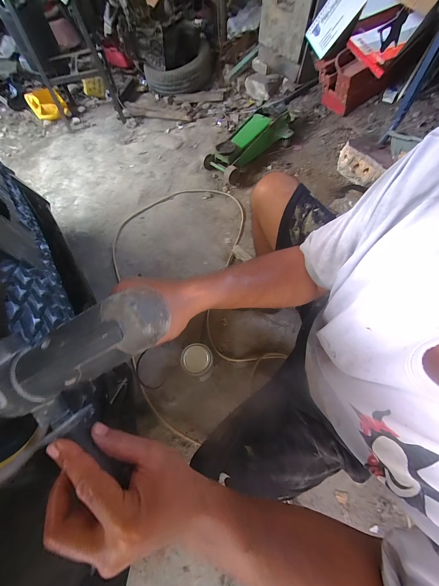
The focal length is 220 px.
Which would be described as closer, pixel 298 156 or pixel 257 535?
pixel 257 535

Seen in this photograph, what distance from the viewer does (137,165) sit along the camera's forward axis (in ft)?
4.334

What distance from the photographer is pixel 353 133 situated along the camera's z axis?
1.260 m

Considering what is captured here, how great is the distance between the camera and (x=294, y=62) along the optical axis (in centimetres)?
131.9

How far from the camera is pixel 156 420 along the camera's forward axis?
2.487 feet

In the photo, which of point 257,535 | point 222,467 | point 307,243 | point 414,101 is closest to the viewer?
point 257,535

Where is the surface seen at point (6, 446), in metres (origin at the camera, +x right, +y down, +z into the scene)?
(-0.205, 0.147, 0.214)

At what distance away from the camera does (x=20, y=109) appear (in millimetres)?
1626

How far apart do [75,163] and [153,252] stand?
893mm

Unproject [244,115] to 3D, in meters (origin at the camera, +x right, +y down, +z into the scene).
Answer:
(0.171, -1.198, 1.504)

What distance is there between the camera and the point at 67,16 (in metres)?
1.487

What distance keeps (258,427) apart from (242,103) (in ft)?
6.490

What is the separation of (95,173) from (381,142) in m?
1.531

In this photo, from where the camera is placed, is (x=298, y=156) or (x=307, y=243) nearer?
(x=307, y=243)

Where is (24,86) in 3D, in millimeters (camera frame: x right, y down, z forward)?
(-1532, -1621, 1755)

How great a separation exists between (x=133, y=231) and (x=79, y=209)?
0.370m

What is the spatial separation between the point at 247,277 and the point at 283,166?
3.989 feet

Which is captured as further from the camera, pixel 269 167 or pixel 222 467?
pixel 269 167

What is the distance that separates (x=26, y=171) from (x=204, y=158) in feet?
3.659

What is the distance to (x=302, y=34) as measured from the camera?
4.097ft

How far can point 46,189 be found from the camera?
130.8 cm

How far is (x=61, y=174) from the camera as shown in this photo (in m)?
1.341

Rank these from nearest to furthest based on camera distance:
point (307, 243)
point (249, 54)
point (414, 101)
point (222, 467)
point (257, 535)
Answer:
1. point (257, 535)
2. point (307, 243)
3. point (222, 467)
4. point (414, 101)
5. point (249, 54)
